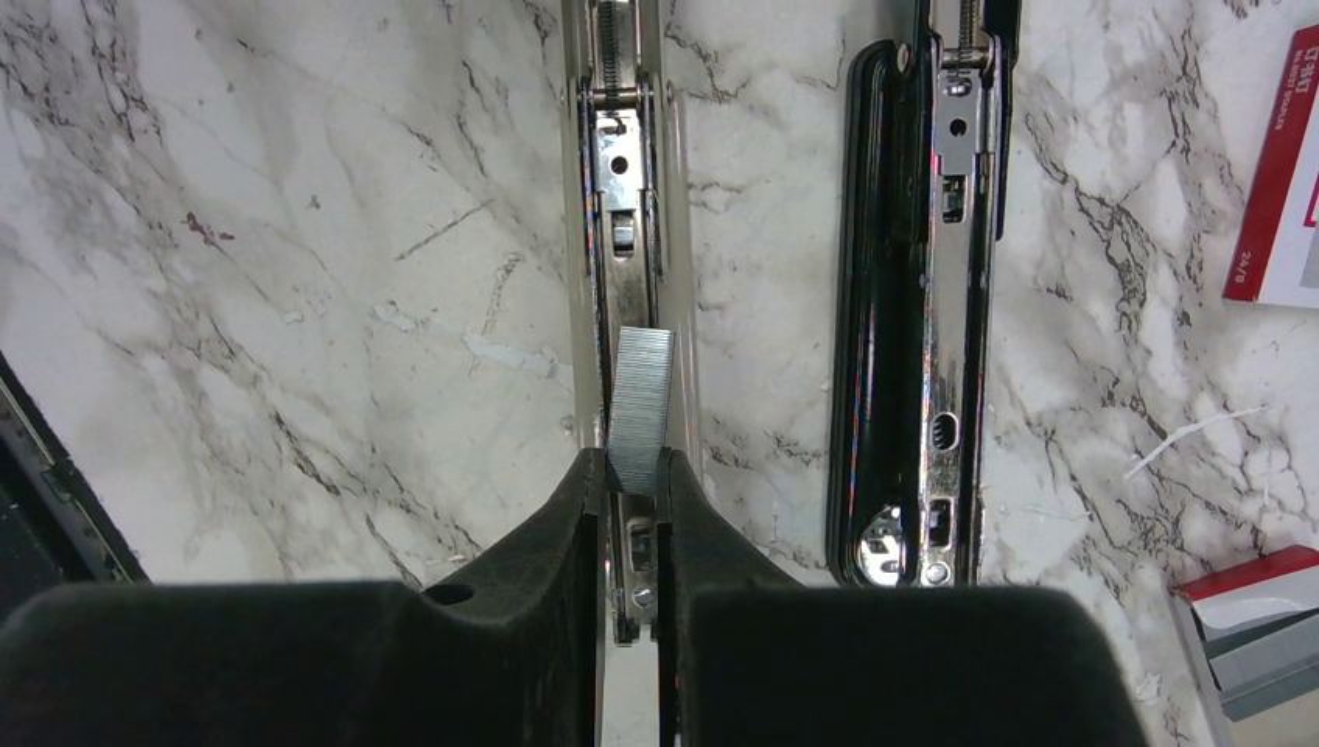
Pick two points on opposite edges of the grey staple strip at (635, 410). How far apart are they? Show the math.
Physical size: about 1.2 cm
Endpoints: (610, 408), (667, 413)
Size in the image = sqrt((667 - 610)^2 + (413 - 408)^2) = 57 px
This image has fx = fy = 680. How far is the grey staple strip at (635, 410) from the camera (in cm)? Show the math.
Depth = focal length * physical size / size in the image = 680 * 1.2 / 57 = 14.3 cm
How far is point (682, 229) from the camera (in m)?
0.185
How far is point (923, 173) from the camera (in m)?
0.150
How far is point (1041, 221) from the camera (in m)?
0.181
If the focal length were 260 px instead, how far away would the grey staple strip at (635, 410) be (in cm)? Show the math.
Depth = focal length * physical size / size in the image = 260 * 1.2 / 57 = 5.5 cm
